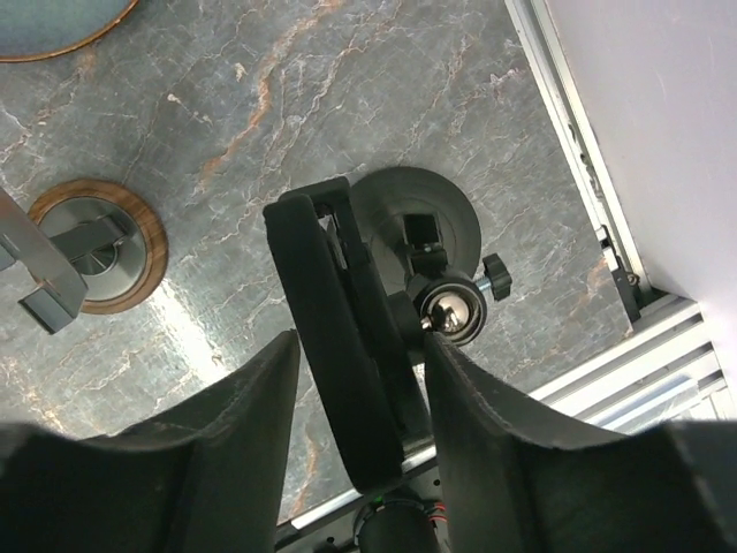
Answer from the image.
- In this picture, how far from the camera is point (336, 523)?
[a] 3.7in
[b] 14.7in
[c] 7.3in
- [b] 14.7in
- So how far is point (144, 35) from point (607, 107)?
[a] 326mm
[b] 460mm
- [a] 326mm
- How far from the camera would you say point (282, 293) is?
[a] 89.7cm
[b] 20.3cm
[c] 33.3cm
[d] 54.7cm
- [c] 33.3cm
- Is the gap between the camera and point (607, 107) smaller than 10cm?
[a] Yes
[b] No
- [b] No
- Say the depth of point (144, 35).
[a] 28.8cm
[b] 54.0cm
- [a] 28.8cm
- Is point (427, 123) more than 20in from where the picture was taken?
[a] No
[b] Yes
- [a] No
